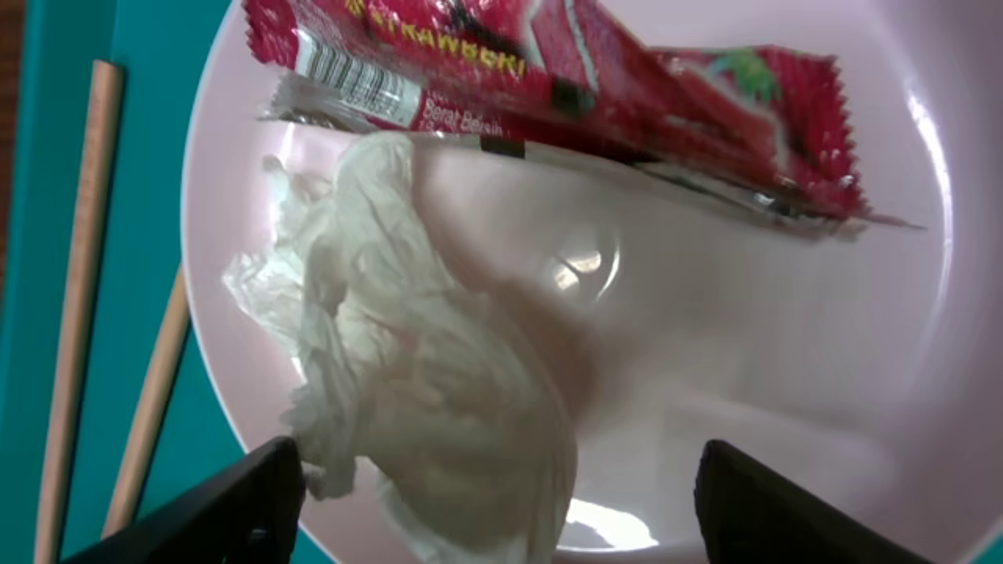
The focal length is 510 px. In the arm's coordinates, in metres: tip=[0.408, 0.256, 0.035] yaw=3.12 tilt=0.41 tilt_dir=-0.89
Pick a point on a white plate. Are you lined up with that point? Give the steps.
White plate: pixel (792, 347)
Going straight down, the gripper lands at: (512, 440)
Offset right in the image ≈ 0.056 m
Offset up in the image ≈ 0.019 m
Image right, in the arm's axes = (cos(yaw), sin(yaw)) = (cos(3.12), sin(3.12)) = (-1.000, 0.022)
Image up, in the arm's axes = (-sin(yaw), cos(yaw)) = (-0.022, -1.000)
Move = offset right · image right + offset up · image up = 0.056 · (-1.000, 0.022) + 0.019 · (-0.022, -1.000) = (-0.056, -0.018) m
Target = tip + move = (0.408, 0.256) + (-0.056, -0.018) = (0.352, 0.238) m
Length of the move = √((-0.056)² + (-0.018)²) = 0.059 m
Lined up (within 0.02 m)? 0.059 ≥ 0.02, so no
